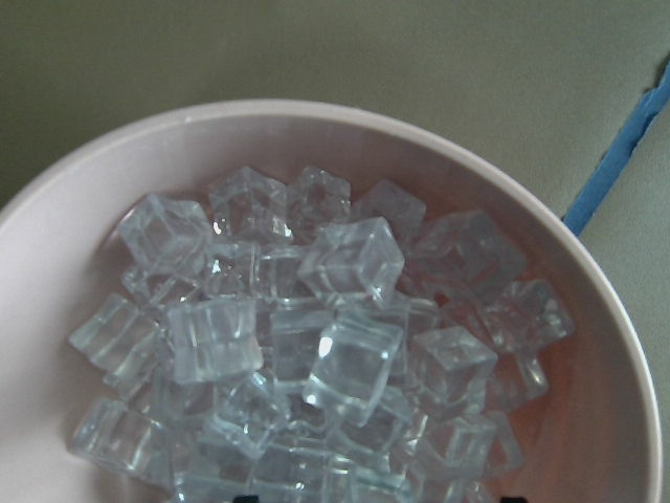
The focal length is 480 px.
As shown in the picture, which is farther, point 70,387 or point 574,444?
point 70,387

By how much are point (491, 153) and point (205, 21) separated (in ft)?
0.441

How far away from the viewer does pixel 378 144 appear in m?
0.127

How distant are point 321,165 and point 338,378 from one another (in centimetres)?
7.2

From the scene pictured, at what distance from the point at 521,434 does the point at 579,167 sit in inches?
4.41

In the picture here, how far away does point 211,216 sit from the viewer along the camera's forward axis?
0.173 meters

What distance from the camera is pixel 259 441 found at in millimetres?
154

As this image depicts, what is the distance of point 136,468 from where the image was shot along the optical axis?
187mm

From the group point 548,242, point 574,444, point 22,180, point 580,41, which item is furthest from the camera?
point 22,180

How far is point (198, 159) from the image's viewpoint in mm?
148

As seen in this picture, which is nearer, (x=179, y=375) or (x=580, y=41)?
(x=179, y=375)

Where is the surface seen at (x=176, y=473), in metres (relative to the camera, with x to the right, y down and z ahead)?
(-0.059, 0.082, 0.178)

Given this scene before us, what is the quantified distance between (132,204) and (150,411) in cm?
8.0

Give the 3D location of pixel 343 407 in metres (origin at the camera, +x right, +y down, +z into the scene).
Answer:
(0.002, 0.045, 0.140)

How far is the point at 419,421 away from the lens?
6.44 inches

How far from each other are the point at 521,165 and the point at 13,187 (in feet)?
0.756

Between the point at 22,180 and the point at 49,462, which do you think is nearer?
the point at 49,462

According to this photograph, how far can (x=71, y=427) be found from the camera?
18.4cm

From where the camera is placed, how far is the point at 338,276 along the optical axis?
5.74 inches

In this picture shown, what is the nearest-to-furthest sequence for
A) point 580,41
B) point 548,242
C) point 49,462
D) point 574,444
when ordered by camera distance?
point 548,242 → point 574,444 → point 49,462 → point 580,41

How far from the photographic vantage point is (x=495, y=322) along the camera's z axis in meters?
0.153

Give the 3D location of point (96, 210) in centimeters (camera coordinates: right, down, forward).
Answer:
(-7.3, -1.2, 14.8)

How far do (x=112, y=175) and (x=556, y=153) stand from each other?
17.2cm
